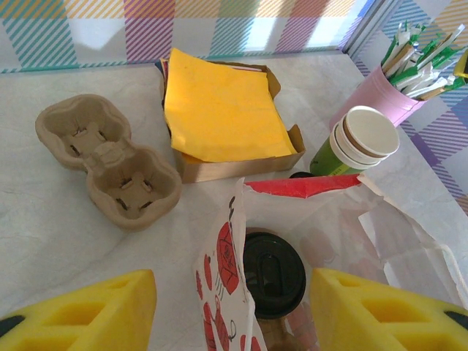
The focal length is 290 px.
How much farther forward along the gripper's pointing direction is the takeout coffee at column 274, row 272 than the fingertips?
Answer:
Looks like 15.1 cm.
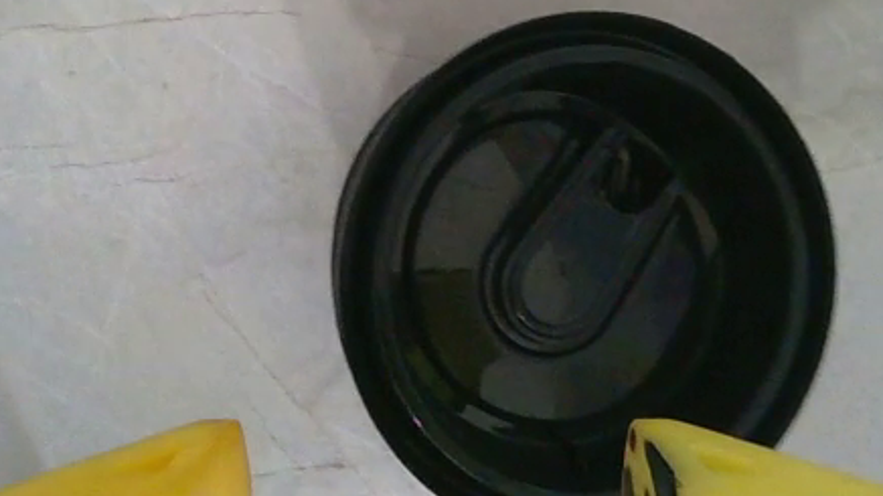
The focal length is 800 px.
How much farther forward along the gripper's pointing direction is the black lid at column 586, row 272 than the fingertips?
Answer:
Looks like 7.0 cm.
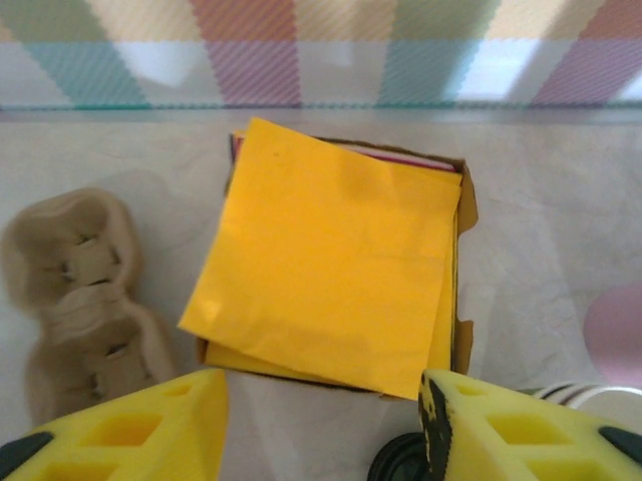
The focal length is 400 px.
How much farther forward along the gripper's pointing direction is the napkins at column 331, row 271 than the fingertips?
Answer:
Looks like 22.7 cm.
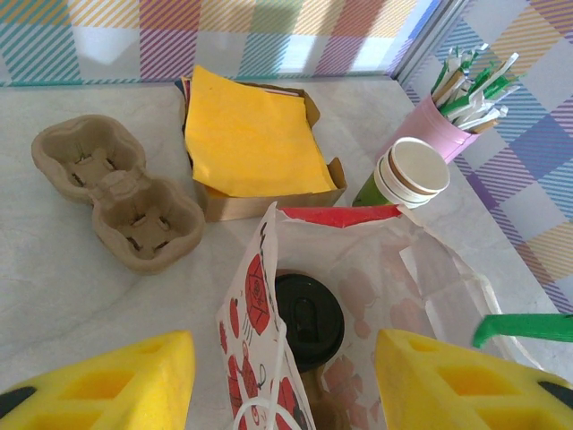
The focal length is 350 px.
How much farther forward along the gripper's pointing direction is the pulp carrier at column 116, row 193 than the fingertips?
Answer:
Looks like 29.3 cm.
